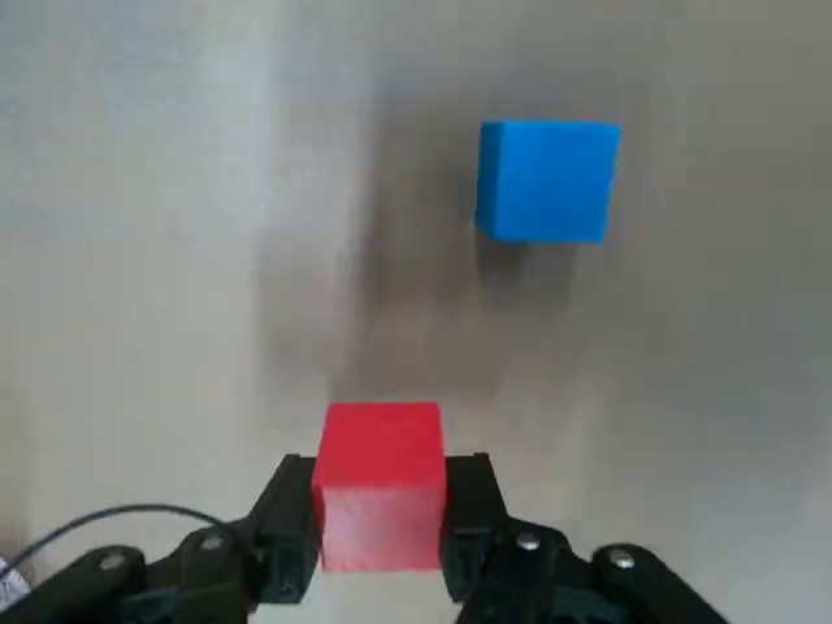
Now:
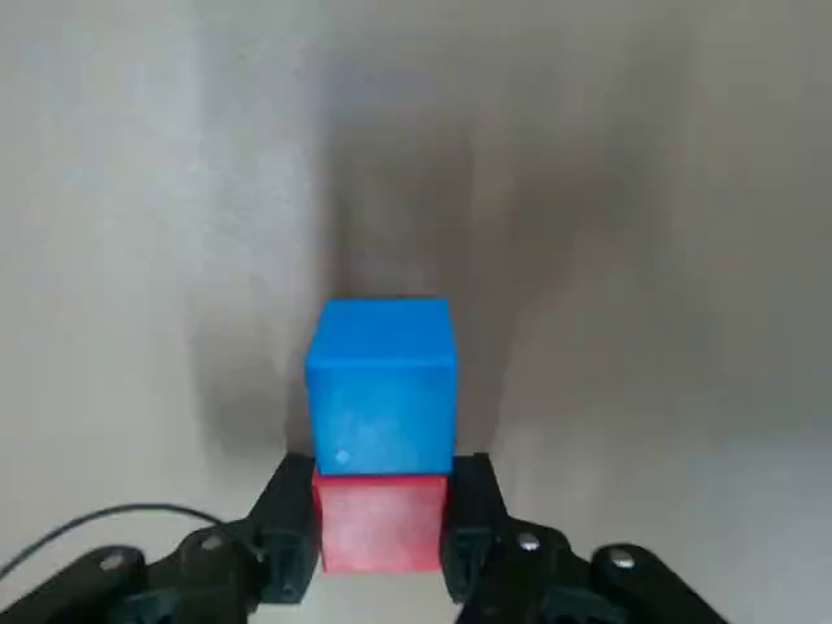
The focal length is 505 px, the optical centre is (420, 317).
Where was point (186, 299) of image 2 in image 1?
[374, 125]
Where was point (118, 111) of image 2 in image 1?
out of view
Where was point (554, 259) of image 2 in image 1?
[680, 124]
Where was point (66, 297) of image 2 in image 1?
[276, 111]
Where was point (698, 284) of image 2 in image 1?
[796, 161]
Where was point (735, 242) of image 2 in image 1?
out of view
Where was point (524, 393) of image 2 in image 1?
[636, 246]
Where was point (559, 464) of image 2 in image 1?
[655, 319]
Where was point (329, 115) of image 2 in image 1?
out of view
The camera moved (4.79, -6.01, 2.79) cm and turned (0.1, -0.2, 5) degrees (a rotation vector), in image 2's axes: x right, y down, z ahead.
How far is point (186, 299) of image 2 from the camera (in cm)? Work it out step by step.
Same point in image 1: (374, 125)
Lens distortion: small
With the camera's turn undone = (374, 125) rotated by (-0.1, 0.2, -5) degrees = (359, 131)
Disparity in x = 359 - 186 = 173 px
Pixels from centre = 359 - 420 = -61 px
Depth = (focal length × move right - pixels from centre × move ahead) / disparity = (505 × 4.79 - (-61) × 2.79) / 173 = (2418.95 - (-170.19)) / 173 = 2589.14 / 173 = 15.0 cm
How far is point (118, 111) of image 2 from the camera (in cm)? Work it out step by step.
Same point in image 1: out of view, so can't triangulate
Depth ≈ 13.0 cm
